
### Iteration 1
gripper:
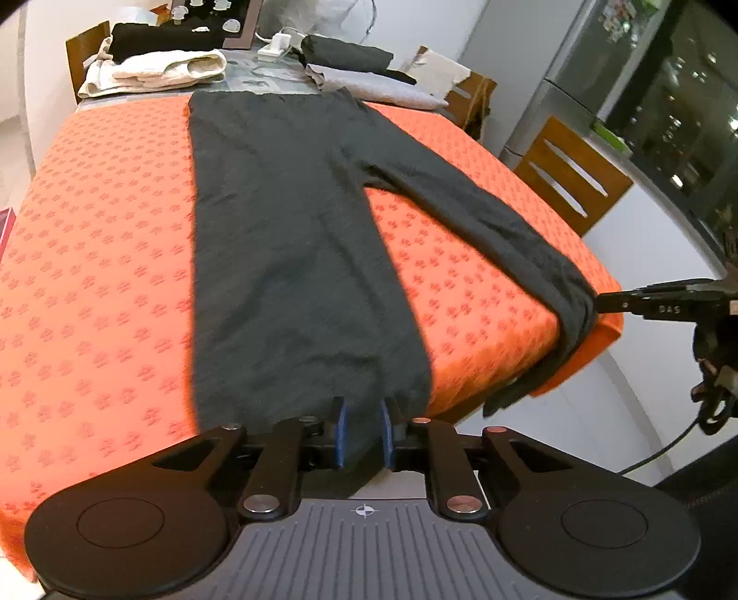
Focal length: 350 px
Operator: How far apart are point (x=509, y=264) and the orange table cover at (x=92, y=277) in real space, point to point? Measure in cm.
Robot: 39.4

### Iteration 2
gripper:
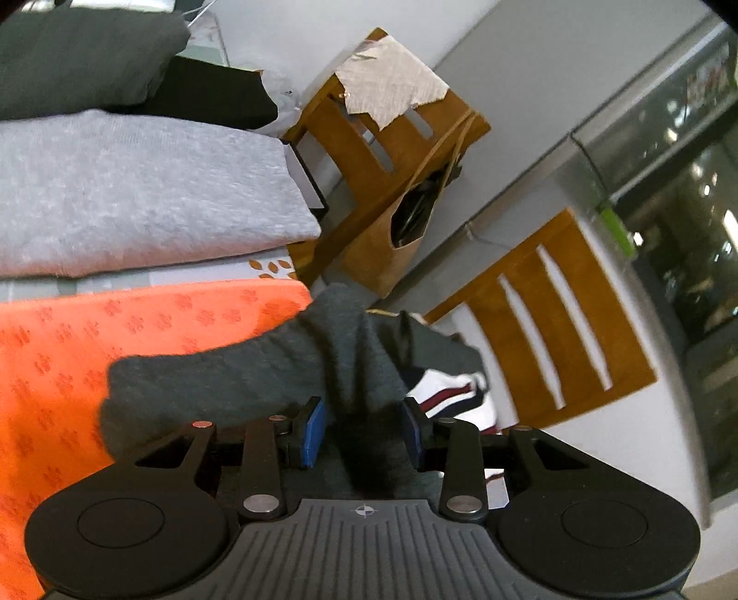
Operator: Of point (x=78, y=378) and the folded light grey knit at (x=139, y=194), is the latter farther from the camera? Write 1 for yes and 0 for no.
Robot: 1
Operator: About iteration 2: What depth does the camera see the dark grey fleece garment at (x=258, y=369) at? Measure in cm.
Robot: 16.1
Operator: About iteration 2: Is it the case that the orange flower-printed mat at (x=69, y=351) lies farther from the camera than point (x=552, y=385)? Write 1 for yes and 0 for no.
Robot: 0
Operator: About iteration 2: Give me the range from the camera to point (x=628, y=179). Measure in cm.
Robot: 88.1
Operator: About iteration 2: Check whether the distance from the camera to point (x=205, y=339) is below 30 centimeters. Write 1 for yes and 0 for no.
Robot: 1
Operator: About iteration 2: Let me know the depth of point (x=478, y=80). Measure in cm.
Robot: 75.3
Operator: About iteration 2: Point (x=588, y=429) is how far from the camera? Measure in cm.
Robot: 116.0
